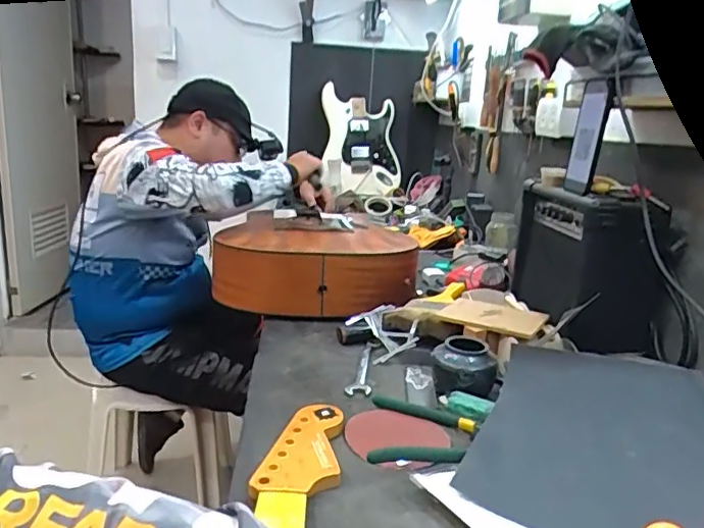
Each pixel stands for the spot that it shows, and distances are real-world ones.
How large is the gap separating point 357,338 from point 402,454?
367 mm

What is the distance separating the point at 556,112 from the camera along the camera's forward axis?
3.786ft

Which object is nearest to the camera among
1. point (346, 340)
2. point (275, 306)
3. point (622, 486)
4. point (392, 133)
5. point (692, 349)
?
point (622, 486)

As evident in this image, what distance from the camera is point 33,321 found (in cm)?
255.4

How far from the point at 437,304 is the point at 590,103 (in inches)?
15.42

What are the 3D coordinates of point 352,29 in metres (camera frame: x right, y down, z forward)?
(0.002, -0.942, 2.326)

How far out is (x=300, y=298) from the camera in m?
1.087

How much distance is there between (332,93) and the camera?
6.887 ft

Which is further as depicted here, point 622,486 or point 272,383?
point 272,383

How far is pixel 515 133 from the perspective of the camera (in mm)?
1428

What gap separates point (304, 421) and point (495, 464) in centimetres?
21.8

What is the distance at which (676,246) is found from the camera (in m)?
0.797

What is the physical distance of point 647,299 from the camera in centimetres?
82.6

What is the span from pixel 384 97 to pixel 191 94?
1.093 m

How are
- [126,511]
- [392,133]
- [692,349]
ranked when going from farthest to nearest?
[392,133] > [692,349] > [126,511]

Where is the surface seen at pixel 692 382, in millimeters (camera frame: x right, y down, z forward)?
(343, 120, 585)

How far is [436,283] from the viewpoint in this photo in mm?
1266

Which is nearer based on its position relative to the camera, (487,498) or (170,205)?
(487,498)

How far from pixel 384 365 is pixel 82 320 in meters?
0.849

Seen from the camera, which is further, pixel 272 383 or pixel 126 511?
pixel 272 383

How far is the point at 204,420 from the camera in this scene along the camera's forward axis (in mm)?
1456

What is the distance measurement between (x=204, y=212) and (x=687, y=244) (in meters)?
0.813

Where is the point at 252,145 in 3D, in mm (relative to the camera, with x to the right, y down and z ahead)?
(-243, -291, 1421)
